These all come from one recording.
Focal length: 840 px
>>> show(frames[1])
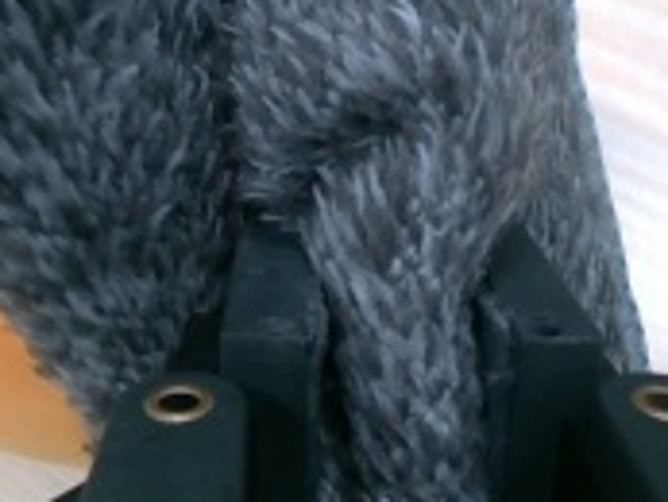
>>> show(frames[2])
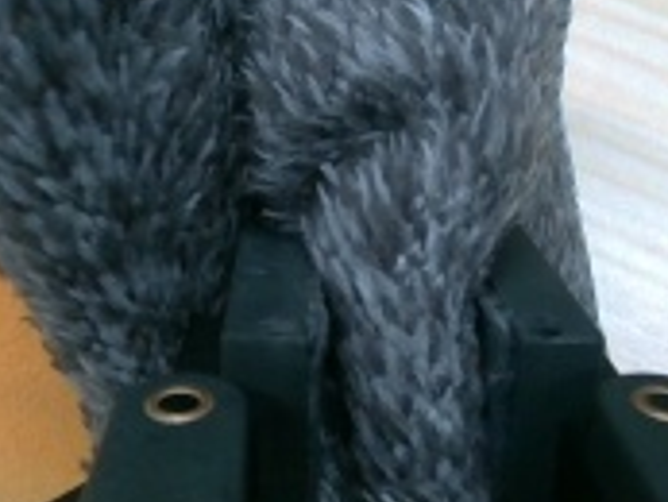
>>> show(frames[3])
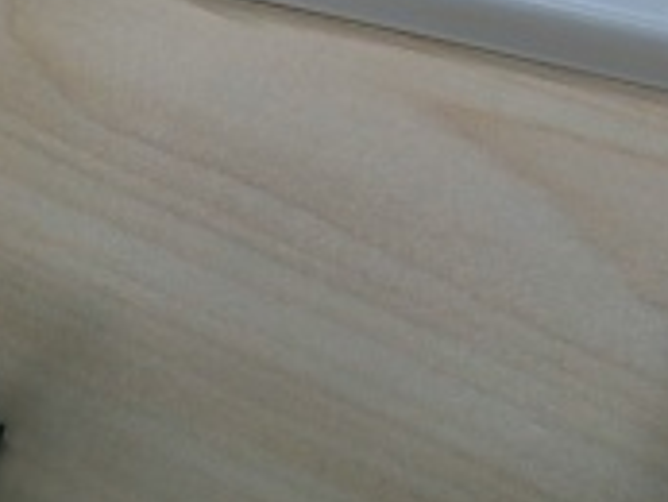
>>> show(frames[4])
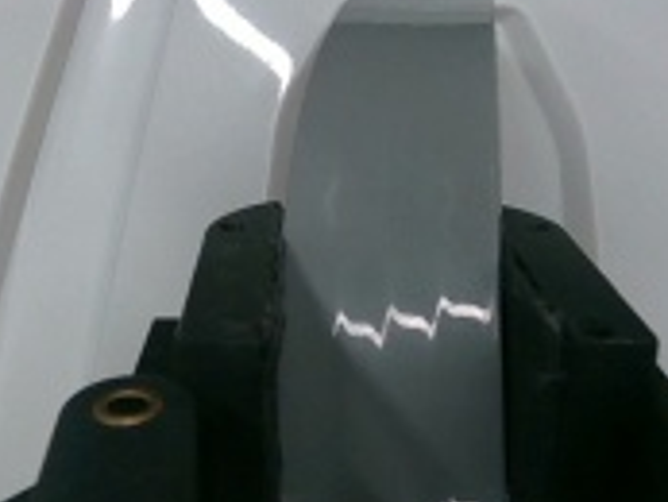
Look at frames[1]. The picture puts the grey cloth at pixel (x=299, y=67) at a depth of 8.0 centimetres.
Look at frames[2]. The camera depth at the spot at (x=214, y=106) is 8.5 centimetres.
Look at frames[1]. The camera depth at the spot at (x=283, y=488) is 7.5 centimetres.
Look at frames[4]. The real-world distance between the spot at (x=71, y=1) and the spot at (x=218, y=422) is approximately 11.4 centimetres.
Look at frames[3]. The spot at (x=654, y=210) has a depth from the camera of 11.1 centimetres.
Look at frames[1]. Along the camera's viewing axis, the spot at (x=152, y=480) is 6.2 centimetres out.
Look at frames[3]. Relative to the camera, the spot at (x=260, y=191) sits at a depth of 11.1 centimetres.
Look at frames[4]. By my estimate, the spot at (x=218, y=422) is 7.4 centimetres from the camera.
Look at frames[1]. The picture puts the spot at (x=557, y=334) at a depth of 7.6 centimetres.
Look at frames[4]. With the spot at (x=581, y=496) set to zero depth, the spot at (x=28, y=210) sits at 6.8 centimetres.
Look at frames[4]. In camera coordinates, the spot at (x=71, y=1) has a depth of 16.0 centimetres.
